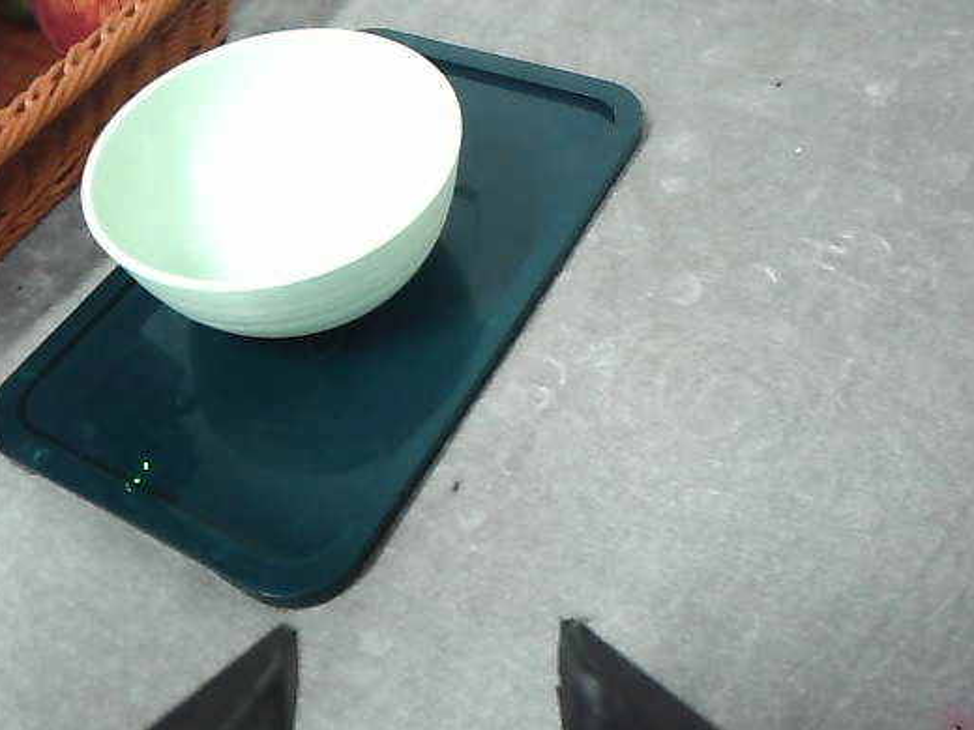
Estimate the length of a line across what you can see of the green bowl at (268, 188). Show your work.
Physical size: about 12.9 cm
Opposite edges: (92, 153), (448, 204)
Apparent size = sqrt((448 - 92)^2 + (204 - 153)^2) = 360 px
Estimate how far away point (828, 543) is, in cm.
26.1
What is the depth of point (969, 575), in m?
0.25
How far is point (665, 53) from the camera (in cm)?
39.1
